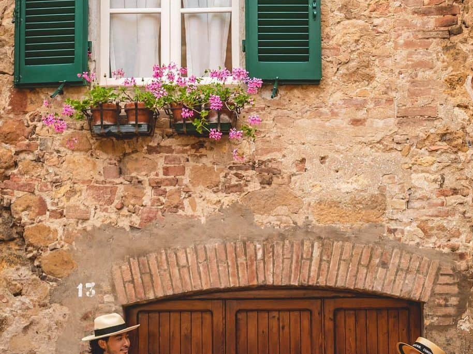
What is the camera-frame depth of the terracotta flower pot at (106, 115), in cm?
546.1
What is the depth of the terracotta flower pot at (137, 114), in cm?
546.1
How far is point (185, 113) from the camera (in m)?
5.488
